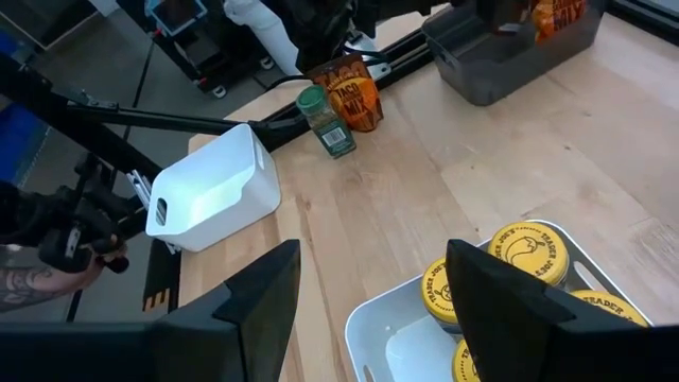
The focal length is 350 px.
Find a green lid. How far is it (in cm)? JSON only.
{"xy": [312, 102], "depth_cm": 44.9}
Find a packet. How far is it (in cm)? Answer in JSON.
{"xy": [343, 74], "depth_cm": 46.8}
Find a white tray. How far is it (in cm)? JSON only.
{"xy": [401, 348], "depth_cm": 33.9}
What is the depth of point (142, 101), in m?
3.093
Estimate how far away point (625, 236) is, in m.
0.311
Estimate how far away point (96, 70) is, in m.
4.249
